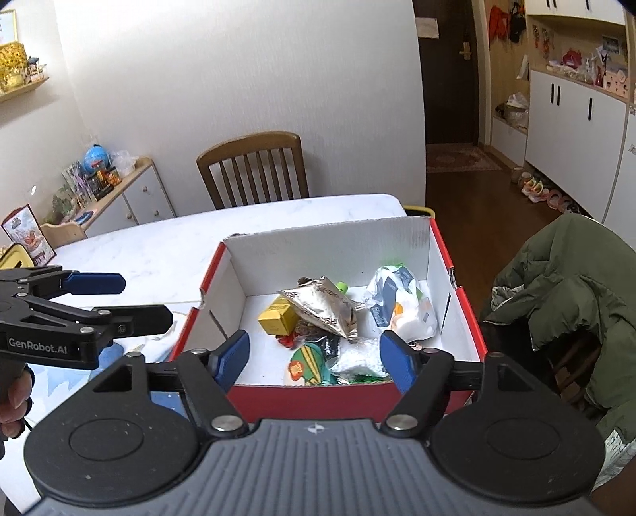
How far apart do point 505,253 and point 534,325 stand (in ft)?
3.635

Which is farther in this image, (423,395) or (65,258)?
(65,258)

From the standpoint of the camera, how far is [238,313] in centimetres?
41.2

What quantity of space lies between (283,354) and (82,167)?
1.444 m

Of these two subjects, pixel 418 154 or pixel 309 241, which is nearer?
pixel 309 241

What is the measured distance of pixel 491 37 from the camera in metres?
1.754

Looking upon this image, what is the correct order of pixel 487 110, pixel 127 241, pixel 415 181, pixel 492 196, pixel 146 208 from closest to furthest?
pixel 127 241
pixel 146 208
pixel 415 181
pixel 492 196
pixel 487 110

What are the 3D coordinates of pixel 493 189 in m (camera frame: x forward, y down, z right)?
(1.968, -0.582, 1.388)

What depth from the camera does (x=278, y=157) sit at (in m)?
1.202

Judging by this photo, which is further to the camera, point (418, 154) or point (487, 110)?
point (487, 110)

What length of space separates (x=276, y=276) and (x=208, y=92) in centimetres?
106.6

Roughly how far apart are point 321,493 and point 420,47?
3000mm

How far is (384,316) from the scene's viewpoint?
1.119 feet

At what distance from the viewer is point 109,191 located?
1.034 m

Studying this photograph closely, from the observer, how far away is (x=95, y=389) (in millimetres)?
60

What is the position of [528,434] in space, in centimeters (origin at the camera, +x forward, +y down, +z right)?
(4.3, 3.6, 4.5)

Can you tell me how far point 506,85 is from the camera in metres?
1.949

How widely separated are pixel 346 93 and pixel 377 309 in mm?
1055

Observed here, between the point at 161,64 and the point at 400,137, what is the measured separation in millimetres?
1123

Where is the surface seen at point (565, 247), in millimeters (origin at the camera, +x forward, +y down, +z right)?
(452, -35, 515)

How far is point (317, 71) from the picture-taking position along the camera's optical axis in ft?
3.356

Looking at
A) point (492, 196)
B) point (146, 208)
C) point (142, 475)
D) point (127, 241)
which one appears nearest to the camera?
point (142, 475)

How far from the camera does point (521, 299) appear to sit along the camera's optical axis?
0.578 metres
